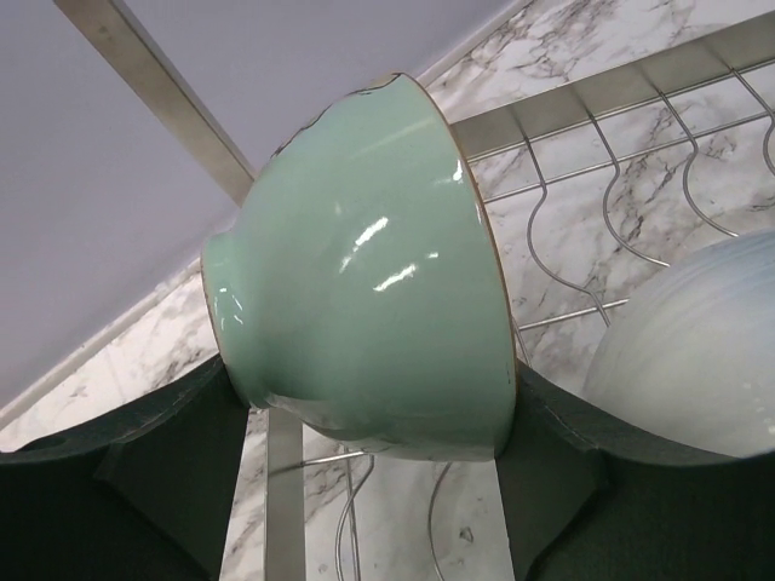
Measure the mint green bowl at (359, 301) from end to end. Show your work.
Real size ≈ 8.7 cm
Edge pixels: (310, 122), (399, 457)
Size in the image = sqrt((399 - 310)^2 + (457 - 122)^2) = 347 px
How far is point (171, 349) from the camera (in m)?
0.354
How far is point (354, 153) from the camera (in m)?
0.104
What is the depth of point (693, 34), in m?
0.351
